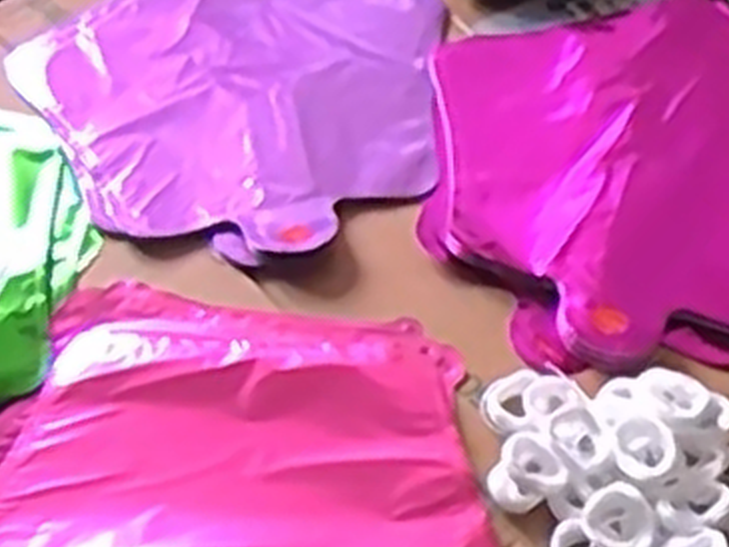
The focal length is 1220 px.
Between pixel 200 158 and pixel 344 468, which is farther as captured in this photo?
pixel 200 158

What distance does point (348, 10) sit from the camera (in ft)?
2.367

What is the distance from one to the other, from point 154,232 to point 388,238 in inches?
4.52

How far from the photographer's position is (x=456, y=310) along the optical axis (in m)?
0.576

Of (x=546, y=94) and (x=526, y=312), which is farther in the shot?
(x=546, y=94)

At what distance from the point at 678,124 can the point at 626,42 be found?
0.081 metres

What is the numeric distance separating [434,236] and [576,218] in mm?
68

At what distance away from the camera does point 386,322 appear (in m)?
0.570

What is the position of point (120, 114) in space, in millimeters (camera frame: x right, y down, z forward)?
(-134, -87, 662)

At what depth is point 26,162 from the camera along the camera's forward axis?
2.057ft

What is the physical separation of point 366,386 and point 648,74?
26.4 centimetres

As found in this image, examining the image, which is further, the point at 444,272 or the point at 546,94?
the point at 546,94

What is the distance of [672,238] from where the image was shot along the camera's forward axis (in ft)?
1.963

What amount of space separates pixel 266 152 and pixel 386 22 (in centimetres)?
13.3

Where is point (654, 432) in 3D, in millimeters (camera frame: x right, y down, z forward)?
(115, 63, 500)

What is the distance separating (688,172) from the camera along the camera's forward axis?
0.628 m

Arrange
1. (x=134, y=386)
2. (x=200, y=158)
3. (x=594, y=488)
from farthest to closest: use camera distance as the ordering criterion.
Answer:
(x=200, y=158), (x=134, y=386), (x=594, y=488)

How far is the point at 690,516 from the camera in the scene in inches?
19.06

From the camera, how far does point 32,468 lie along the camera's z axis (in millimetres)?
512

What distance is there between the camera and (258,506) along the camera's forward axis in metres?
0.501

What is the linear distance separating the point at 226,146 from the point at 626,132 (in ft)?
0.680

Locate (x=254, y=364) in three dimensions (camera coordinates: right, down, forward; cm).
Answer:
(-4.9, 4.1, 54.5)

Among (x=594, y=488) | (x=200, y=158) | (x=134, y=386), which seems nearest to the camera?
(x=594, y=488)
